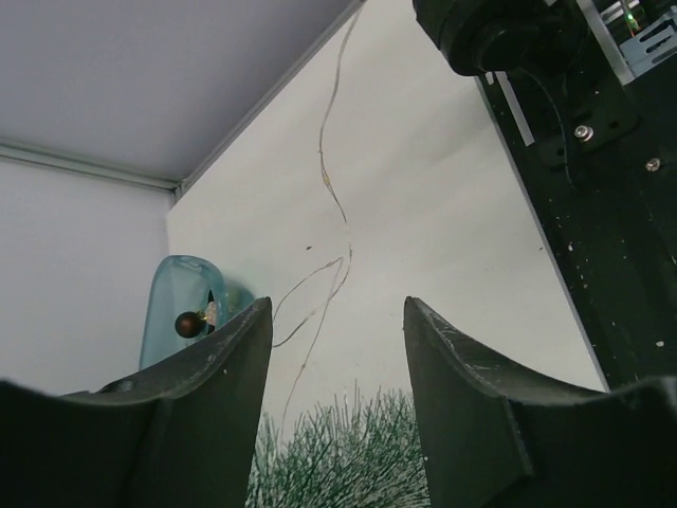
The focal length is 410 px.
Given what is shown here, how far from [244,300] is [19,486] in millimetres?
637

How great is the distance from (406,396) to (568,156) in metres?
0.27

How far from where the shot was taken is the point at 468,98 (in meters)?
0.42

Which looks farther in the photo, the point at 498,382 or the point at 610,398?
the point at 498,382

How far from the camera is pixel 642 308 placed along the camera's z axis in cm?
29.6

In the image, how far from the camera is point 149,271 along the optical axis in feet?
2.81

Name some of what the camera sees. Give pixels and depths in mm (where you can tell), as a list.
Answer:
- thin wire strand [346, 220]
- tray [175, 307]: 740 mm

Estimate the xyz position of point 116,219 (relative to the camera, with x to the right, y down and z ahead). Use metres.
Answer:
(-0.465, -0.078, 0.848)

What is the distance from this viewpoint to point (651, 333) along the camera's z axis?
0.29 meters

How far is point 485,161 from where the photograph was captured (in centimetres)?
39.8

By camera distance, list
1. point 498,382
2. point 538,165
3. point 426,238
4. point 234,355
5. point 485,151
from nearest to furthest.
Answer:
point 498,382 → point 234,355 → point 538,165 → point 485,151 → point 426,238

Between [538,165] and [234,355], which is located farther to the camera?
[538,165]

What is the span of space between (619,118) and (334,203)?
0.32 meters

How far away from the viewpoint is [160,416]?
5.9 centimetres

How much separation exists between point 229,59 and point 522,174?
0.52m

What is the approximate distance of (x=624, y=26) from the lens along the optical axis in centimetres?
32.0

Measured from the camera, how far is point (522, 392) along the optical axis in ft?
0.21

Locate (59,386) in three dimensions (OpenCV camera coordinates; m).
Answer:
(-0.468, 0.214, 0.677)
